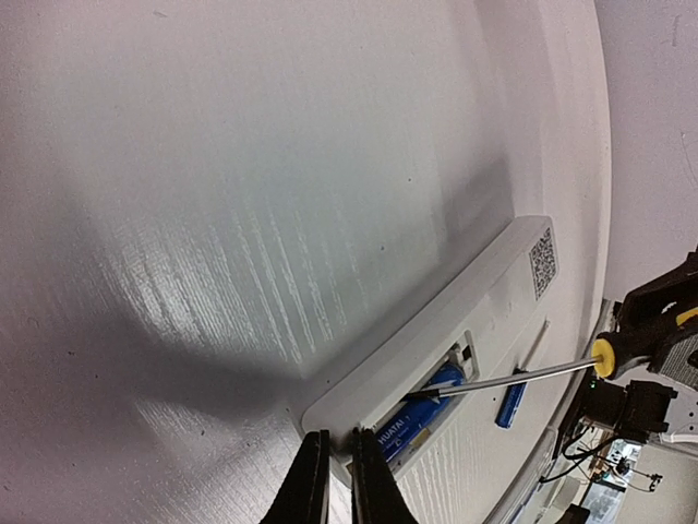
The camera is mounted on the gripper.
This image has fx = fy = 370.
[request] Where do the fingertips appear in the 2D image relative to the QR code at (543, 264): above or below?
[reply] The fingertips appear below the QR code at (543, 264) in the 2D image.
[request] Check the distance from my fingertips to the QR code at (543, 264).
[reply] It's 5.0 in.
